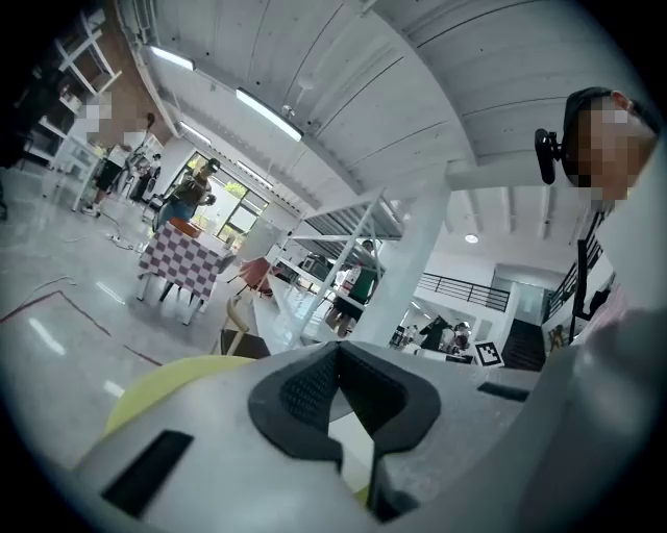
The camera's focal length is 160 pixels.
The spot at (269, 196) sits 507 centimetres from the camera.
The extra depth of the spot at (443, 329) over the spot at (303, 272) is 39 centimetres.
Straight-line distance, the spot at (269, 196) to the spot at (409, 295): 553 centimetres.
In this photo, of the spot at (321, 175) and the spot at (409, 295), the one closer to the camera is the spot at (409, 295).
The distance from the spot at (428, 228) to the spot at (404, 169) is 124 centimetres.
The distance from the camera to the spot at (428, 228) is 134 centimetres.
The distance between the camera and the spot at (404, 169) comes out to 198 centimetres.
